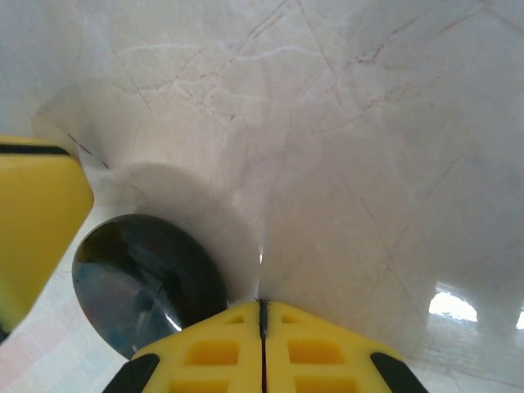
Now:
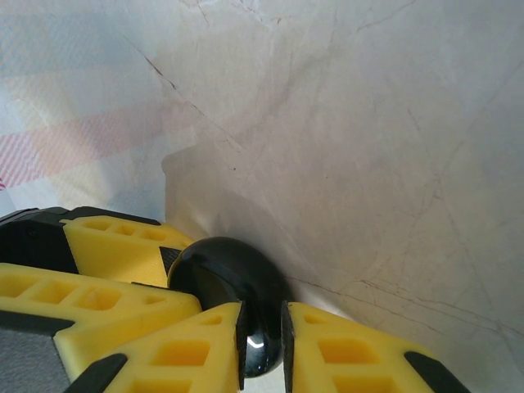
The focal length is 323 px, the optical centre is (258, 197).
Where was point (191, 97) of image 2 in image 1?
[129, 178]
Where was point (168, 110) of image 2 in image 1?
[98, 189]
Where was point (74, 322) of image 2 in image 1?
moved
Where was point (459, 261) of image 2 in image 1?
[412, 319]
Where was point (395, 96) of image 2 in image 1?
[349, 188]
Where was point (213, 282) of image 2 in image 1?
moved
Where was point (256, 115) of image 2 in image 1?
[209, 199]
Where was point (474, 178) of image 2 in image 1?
[419, 253]
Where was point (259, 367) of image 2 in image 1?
moved
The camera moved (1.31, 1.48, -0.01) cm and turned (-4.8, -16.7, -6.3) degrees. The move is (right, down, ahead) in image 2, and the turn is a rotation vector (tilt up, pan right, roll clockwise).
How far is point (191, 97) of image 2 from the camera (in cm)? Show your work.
In image 1: (129, 178)
Lens distortion: small
Without the rotation = (129, 178) rotated by (4.8, 16.7, 6.3) degrees = (233, 144)
Parallax in y = 144 − 97 = 47 px
Pixels from centre = 144 − 197 = -53 px
Depth = (focal length × move down − pixels from centre × move ahead) ÷ parallax = (323 × 1.48 − (-53) × (-0.01)) ÷ 47 = (478.04 − 0.53) ÷ 47 = 477.51 ÷ 47 = 10.2 cm
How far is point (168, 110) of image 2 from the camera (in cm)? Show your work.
In image 1: (98, 189)
Lens distortion: small
Without the rotation = (98, 189) rotated by (4.8, 16.7, 6.3) degrees = (205, 152)
Parallax in y = 152 − 110 = 42 px
Pixels from centre = 152 − 197 = -45 px
Depth = (focal length × move down − pixels from centre × move ahead) ÷ parallax = (323 × 1.48 − (-45) × (-0.01)) ÷ 42 = (478.04 − 0.45) ÷ 42 = 477.59 ÷ 42 = 11.4 cm
